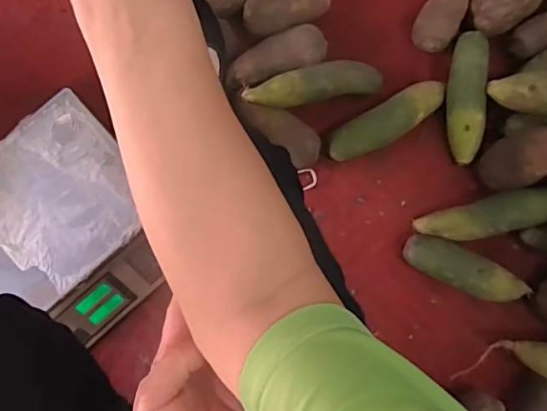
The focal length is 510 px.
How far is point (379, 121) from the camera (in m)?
0.764
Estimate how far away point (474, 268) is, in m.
0.737
